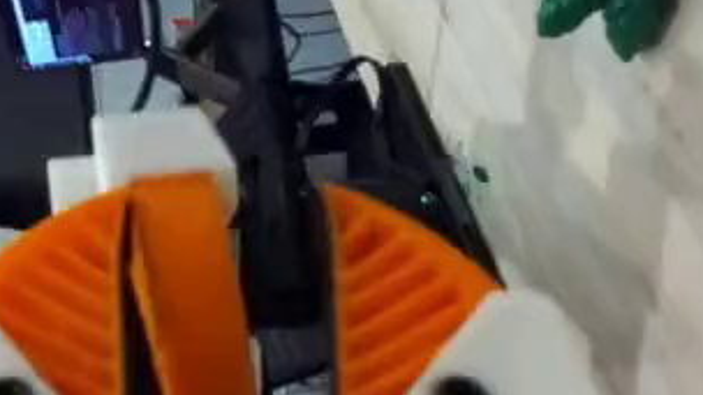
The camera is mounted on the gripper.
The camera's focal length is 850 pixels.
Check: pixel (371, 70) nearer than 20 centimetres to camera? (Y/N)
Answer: N
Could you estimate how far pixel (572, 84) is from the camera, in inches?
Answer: It's about 13.2 inches away.
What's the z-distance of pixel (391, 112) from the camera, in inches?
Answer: 20.2 inches from the camera.
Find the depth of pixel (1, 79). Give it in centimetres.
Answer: About 226.9 centimetres.
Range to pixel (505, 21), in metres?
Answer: About 0.381 metres from the camera.
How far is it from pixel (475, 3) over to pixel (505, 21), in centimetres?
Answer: Just about 3.0 centimetres.
